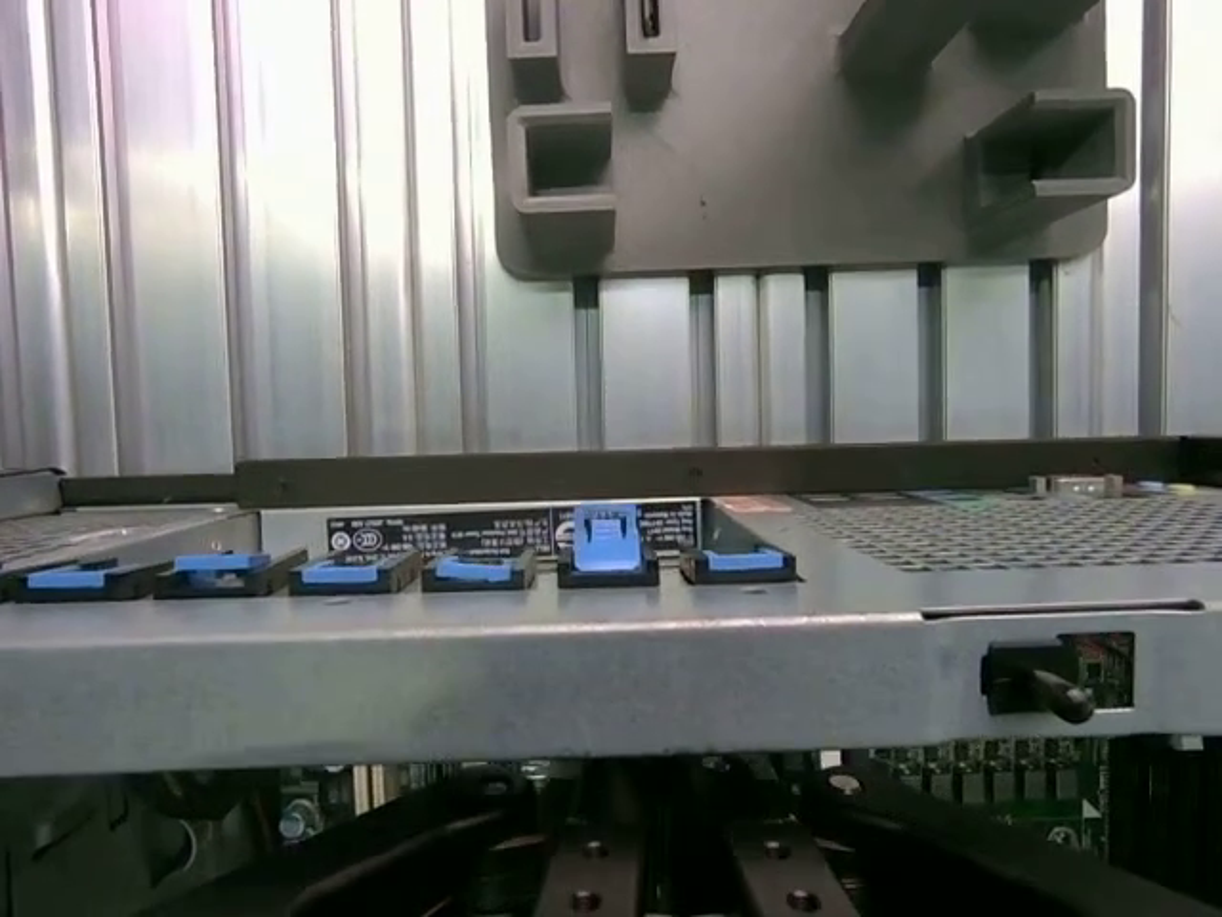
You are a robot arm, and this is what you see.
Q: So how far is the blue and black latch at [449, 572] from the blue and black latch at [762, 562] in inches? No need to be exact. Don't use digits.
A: two inches
